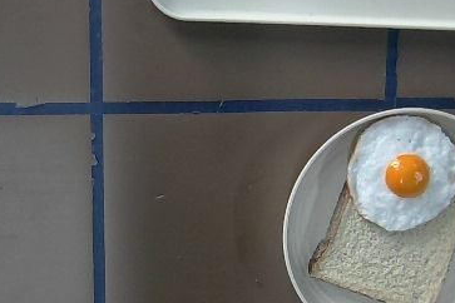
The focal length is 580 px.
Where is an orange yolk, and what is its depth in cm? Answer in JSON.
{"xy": [405, 174], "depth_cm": 44.7}
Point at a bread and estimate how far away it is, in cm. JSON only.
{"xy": [397, 268], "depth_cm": 47.5}
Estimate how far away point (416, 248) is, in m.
0.474
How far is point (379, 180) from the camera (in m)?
0.454
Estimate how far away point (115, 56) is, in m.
0.463
